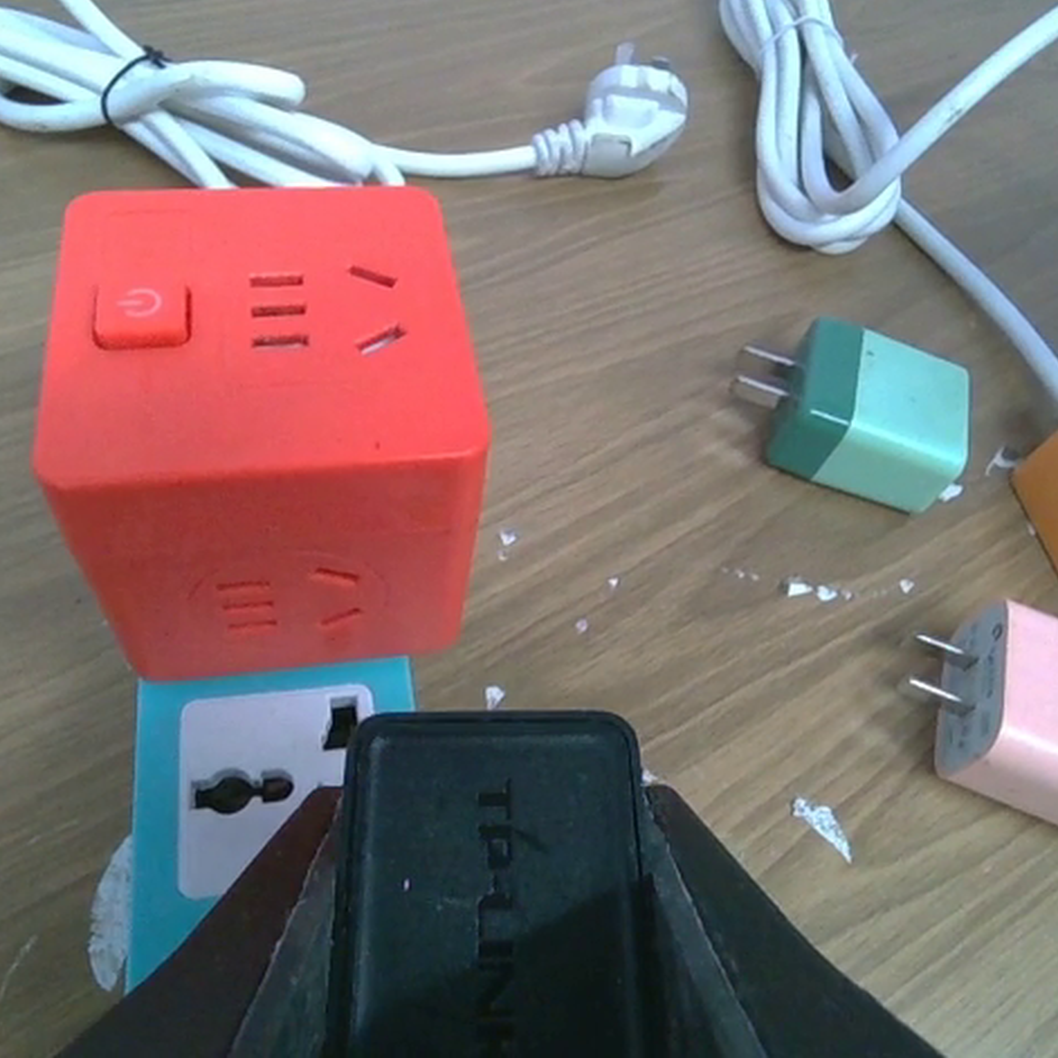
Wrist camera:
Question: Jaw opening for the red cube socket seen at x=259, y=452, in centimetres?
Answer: Around 5.8 cm, I'd say.

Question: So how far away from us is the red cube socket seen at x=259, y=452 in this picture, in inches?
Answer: Looks like 4.5 in.

